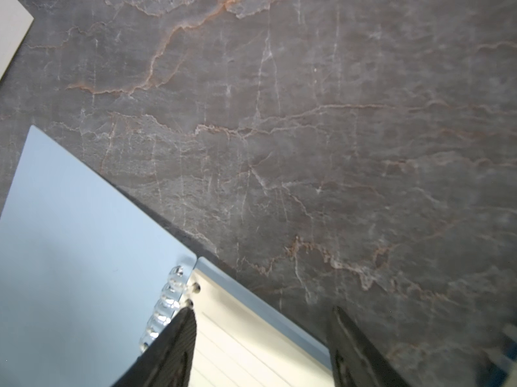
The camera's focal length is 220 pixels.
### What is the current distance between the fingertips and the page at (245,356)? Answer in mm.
around 28 mm

